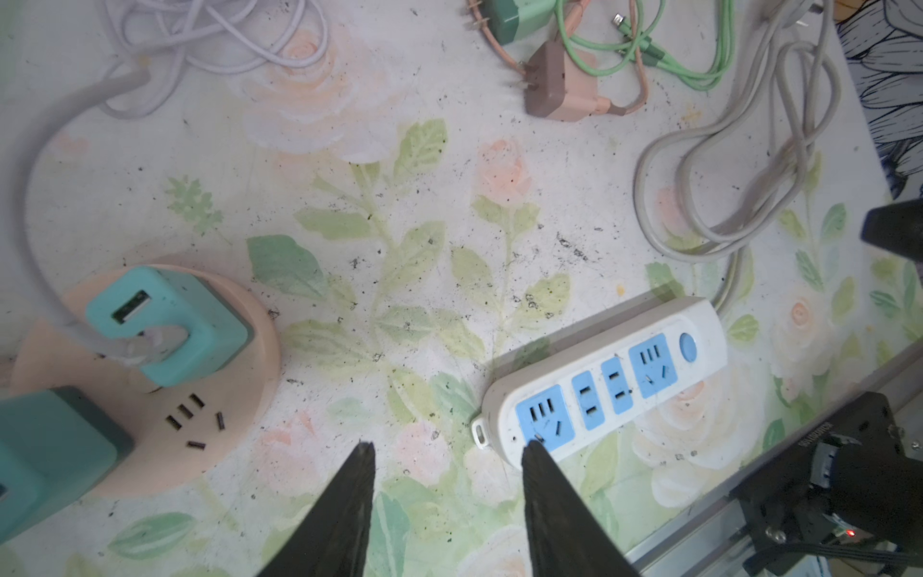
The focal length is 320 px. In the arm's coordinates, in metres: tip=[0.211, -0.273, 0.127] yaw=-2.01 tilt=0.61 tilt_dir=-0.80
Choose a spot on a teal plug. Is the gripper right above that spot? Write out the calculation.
Teal plug: pixel (155, 297)
Where the gripper would land: (409, 381)
Offset right in the picture ≈ -0.101 m
Offset up in the picture ≈ 0.048 m
Picture right, in the arm's axes = (cos(yaw), sin(yaw)) = (cos(-2.01), sin(-2.01)) = (-0.425, -0.905)
Picture up, in the arm's axes = (-sin(yaw), cos(yaw)) = (0.905, -0.425)
Move = offset right × picture right + offset up × picture up = -0.101 × (-0.425, -0.905) + 0.048 × (0.905, -0.425) = (0.086, 0.071) m
Goal = tip + move = (0.211, -0.273) + (0.086, 0.071) = (0.297, -0.202) m
Distance to move = √(0.086² + 0.071²) = 0.112 m
Lined up (within 0.02 m)? 0.112 ≥ 0.02, so no
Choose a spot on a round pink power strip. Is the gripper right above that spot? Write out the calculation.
Round pink power strip: pixel (165, 461)
Where the gripper would land: (409, 381)
Offset right in the picture ≈ -0.116 m
Offset up in the picture ≈ -0.022 m
Picture right, in the arm's axes = (cos(yaw), sin(yaw)) = (cos(-2.01), sin(-2.01)) = (-0.425, -0.905)
Picture up, in the arm's axes = (-sin(yaw), cos(yaw)) = (0.905, -0.425)
Move = offset right × picture right + offset up × picture up = -0.116 × (-0.425, -0.905) + (-0.022) × (0.905, -0.425) = (0.029, 0.114) m
Goal = tip + move = (0.211, -0.273) + (0.029, 0.114) = (0.240, -0.159) m
Distance to move = √(0.029² + 0.114²) = 0.118 m
Lined up (within 0.02 m)? 0.118 ≥ 0.02, so no
